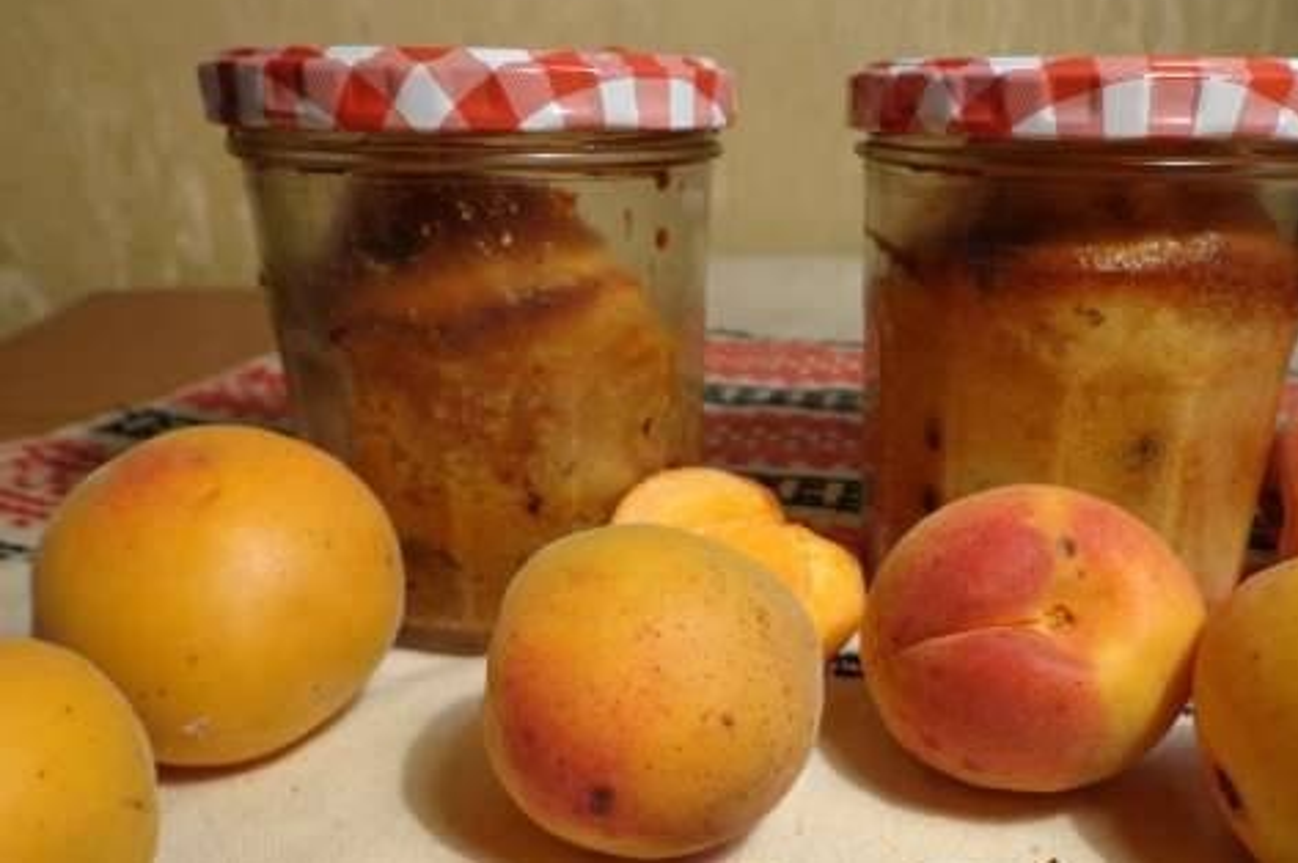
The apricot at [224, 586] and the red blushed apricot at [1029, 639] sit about 0.116 meters from each other.
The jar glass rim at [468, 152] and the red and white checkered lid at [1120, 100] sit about 0.102 meters from each other.
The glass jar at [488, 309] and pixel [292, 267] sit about 0.041 meters from each other.
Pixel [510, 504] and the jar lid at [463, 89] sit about 0.073 meters from each other.
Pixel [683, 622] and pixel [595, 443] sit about 0.074 meters from each other.
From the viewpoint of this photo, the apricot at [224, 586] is 0.308 meters away.
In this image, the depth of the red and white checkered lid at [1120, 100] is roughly 0.322 meters.
